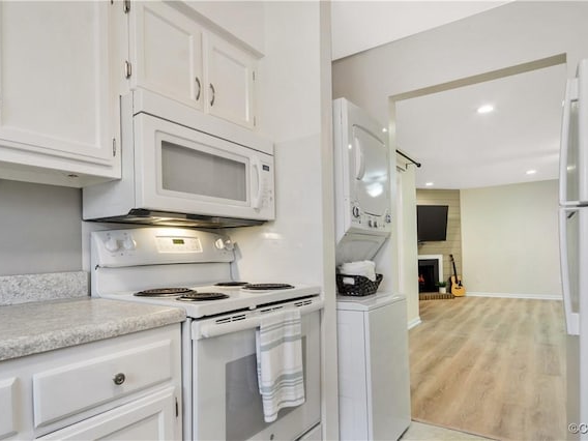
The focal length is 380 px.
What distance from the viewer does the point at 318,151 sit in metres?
1.84

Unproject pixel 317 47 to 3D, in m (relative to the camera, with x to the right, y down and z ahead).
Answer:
(0.11, -0.85, 1.85)

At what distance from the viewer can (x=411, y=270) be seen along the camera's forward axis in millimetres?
5223

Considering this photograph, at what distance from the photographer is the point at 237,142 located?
1.76m

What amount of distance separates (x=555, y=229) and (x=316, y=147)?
770 centimetres

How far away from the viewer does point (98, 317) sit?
108cm

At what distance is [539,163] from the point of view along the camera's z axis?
6.03m

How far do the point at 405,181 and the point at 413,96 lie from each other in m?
2.87

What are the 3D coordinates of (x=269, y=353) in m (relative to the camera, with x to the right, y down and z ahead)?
(-0.09, 0.48, 1.37)

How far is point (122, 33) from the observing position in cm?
143

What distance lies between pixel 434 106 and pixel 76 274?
3290 mm

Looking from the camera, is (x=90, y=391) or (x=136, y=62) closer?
(x=90, y=391)

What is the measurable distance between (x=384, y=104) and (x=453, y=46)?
0.53 m

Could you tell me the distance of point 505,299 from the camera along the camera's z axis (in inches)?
301

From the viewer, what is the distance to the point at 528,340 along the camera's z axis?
4397 millimetres

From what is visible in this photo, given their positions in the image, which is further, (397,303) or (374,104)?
(374,104)

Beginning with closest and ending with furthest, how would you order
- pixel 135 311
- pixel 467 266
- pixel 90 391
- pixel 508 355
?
pixel 90 391
pixel 135 311
pixel 508 355
pixel 467 266

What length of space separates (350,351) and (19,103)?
1681 mm

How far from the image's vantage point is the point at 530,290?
776 cm

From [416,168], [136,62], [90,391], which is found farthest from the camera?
[416,168]

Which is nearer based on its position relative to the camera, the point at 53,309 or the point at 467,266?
the point at 53,309

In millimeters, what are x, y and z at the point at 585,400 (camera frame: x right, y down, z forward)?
(936, 577, 1196)

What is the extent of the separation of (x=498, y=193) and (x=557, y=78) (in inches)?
221
